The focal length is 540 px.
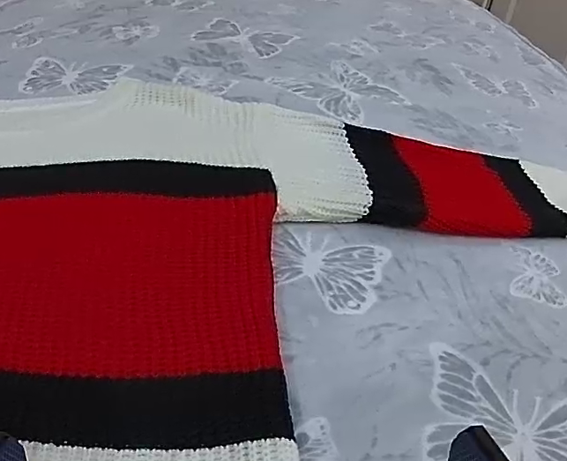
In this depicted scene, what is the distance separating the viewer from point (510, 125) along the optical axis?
0.705 m

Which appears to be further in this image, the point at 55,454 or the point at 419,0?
the point at 419,0

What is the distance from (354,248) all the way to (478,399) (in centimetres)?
16.1

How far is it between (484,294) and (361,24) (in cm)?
63.8

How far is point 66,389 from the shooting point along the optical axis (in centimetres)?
30.3

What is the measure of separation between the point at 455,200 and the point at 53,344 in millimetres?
387

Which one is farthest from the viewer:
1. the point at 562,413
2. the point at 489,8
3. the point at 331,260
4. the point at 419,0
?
the point at 489,8

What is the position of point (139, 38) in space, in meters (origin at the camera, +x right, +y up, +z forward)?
(-0.199, 0.279, 0.732)

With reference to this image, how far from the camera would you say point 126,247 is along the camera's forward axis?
0.401 metres

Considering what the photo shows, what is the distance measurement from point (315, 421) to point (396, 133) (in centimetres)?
39.4

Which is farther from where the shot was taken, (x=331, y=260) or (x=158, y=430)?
(x=331, y=260)

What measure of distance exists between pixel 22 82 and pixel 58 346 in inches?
16.41

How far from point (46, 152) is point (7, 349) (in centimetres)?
24.0

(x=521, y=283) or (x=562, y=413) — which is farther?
(x=521, y=283)

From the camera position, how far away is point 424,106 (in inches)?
27.13

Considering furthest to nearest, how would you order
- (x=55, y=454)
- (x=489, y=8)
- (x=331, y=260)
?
(x=489, y=8) > (x=331, y=260) > (x=55, y=454)

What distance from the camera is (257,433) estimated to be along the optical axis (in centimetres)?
30.4

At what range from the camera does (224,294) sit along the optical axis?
1.248 feet

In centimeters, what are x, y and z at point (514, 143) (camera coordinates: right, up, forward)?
(30.1, 11.8, 66.5)

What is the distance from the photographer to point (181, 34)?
2.487 feet

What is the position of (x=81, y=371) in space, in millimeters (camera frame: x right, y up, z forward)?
(-125, -86, 314)

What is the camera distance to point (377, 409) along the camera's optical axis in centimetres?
33.1

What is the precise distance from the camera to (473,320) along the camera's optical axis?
15.99 inches
